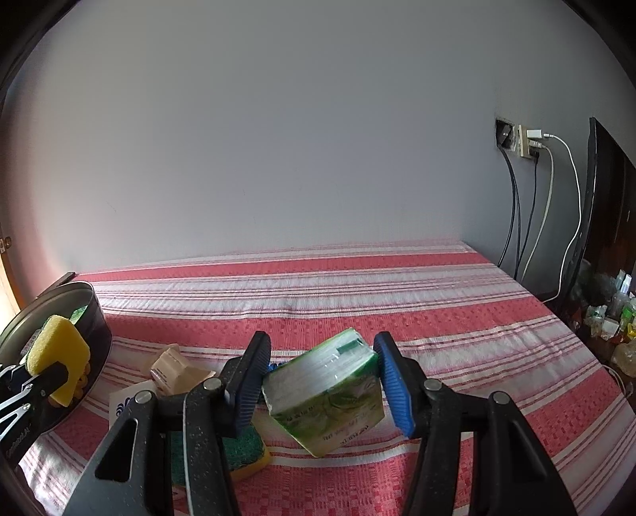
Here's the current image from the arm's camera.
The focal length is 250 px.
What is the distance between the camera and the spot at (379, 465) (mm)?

123 millimetres.

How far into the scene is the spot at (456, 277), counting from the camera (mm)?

347 millimetres.

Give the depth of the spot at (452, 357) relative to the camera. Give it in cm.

20.6 centimetres.

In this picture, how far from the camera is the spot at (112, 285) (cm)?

37.5 centimetres.

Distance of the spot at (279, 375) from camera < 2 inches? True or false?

False.

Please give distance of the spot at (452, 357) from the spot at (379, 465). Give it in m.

0.131 metres.

